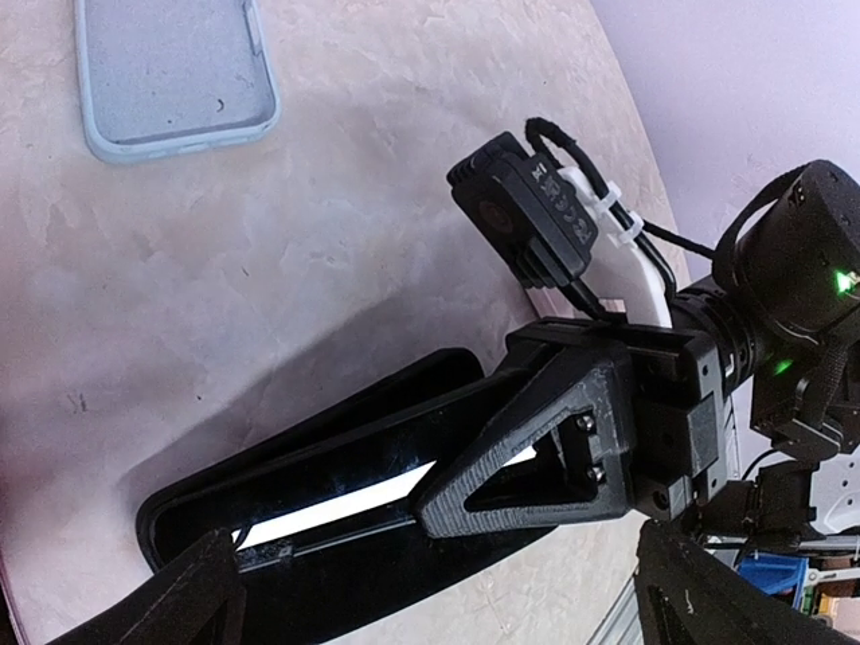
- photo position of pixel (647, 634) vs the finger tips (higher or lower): lower
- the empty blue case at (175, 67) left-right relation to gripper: left
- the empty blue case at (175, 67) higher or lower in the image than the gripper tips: higher
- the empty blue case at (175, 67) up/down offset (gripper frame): 11.1 cm up
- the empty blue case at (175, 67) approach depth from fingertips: 11.2 cm
